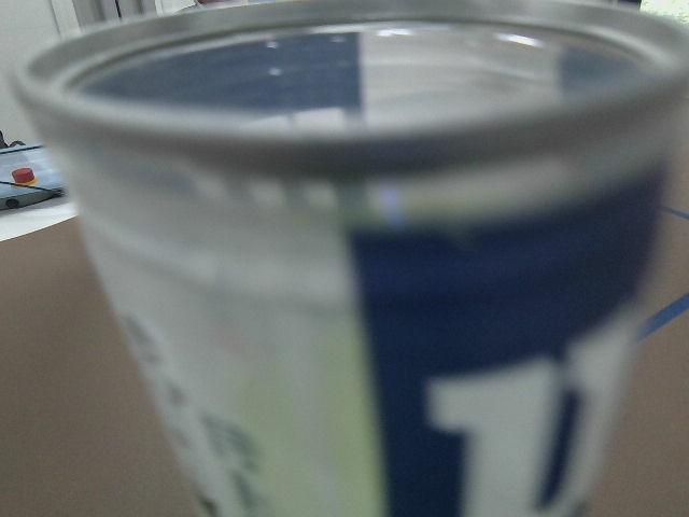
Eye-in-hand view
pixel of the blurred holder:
(x=377, y=269)
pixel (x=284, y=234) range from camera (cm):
14.5
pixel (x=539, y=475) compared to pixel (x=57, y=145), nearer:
pixel (x=539, y=475)
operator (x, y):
No operator visible
